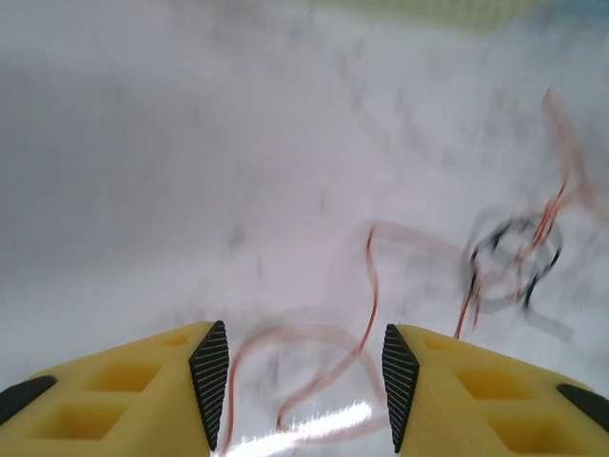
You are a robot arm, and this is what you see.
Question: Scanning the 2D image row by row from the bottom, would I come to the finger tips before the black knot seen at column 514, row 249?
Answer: Yes.

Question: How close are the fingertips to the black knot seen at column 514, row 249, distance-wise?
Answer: About 259 mm.

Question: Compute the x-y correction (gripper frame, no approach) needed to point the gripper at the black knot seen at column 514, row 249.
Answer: 163 mm to the right; 85 mm down.

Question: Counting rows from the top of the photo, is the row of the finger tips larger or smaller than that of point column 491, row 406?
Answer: Smaller.

